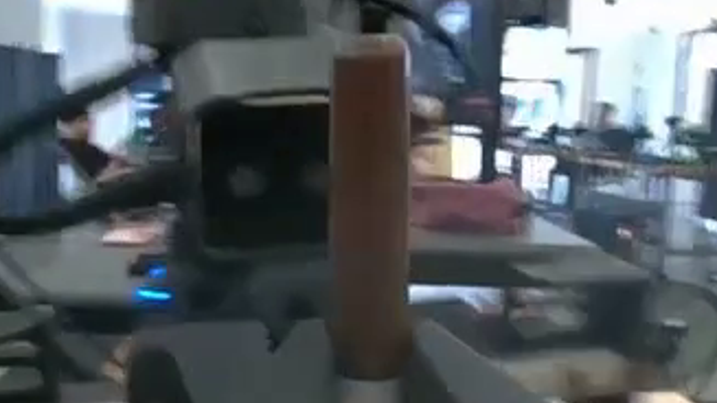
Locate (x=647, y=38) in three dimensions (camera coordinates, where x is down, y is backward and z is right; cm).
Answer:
(-105.5, -481.5, 186.3)

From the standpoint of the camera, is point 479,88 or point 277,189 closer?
point 277,189

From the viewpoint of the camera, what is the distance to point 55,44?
485.7 cm

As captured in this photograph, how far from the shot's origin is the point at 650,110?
15.829 feet

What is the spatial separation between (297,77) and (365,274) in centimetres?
9.3

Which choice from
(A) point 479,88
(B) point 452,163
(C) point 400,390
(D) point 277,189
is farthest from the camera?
(B) point 452,163

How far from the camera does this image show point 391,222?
0.10m

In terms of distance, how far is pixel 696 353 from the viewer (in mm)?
2638

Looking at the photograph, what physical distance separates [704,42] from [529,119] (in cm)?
120.6

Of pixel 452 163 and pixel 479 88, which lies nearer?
pixel 479 88

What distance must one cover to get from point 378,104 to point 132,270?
0.95 m

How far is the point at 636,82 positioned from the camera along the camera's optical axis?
15.845ft

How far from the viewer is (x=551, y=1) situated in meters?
4.72

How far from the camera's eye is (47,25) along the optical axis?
483.1 centimetres

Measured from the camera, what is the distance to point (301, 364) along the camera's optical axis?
0.09m

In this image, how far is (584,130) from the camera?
484.5 cm

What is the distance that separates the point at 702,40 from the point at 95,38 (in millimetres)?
4065

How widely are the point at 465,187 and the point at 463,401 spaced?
0.94 m

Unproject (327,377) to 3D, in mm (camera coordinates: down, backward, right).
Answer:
(21, -84, -4)

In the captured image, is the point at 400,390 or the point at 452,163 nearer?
the point at 400,390

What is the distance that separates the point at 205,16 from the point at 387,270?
15.3 centimetres

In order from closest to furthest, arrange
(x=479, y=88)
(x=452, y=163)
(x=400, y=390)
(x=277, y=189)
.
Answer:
(x=400, y=390), (x=277, y=189), (x=479, y=88), (x=452, y=163)

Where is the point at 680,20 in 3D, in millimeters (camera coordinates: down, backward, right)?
(-1160, -4798, 2062)
